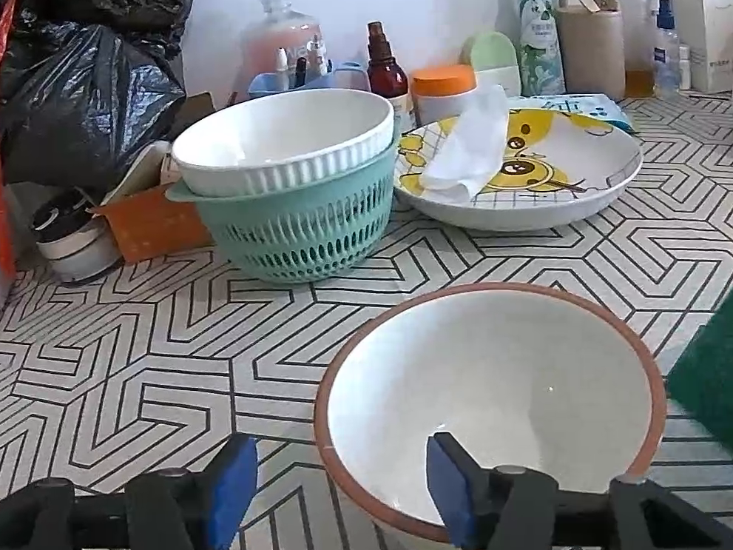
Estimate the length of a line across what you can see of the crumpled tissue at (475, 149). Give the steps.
Real span ≈ 4.9 cm
Opposite edges: (449, 133), (501, 166)
Span in the image = √((501 - 449)² + (166 - 133)²) = 62 px
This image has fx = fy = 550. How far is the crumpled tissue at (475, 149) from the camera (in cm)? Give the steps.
Distance from the camera = focal length × real span / span in the image = 550 × 4.9 / 62 = 43.5 cm
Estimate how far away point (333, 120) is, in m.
0.377
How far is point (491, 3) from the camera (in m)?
0.524
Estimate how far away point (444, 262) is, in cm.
35.4
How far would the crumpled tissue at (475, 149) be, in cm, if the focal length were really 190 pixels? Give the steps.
Distance from the camera = focal length × real span / span in the image = 190 × 4.9 / 62 = 15.0 cm
